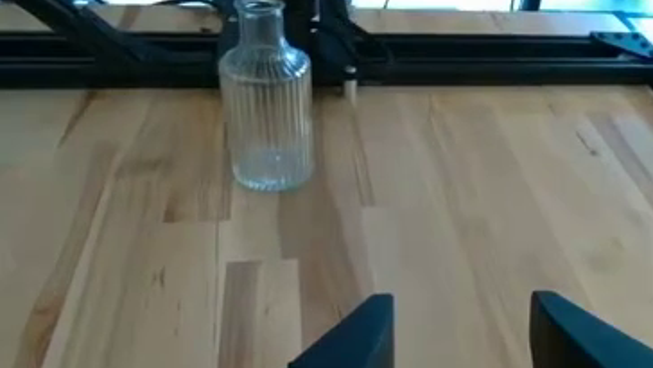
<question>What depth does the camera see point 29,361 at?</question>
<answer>31.9 cm or so.</answer>
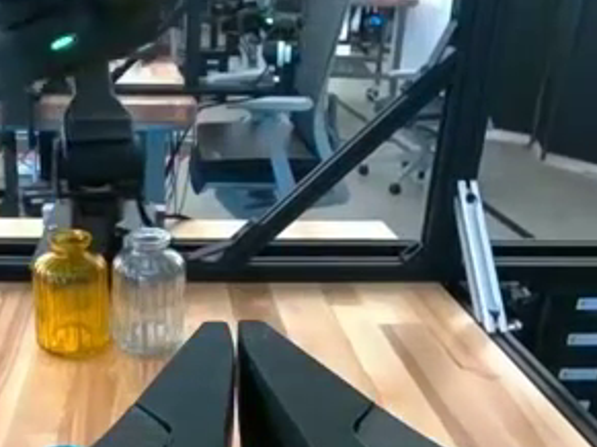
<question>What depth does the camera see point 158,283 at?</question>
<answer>53.1 cm or so.</answer>
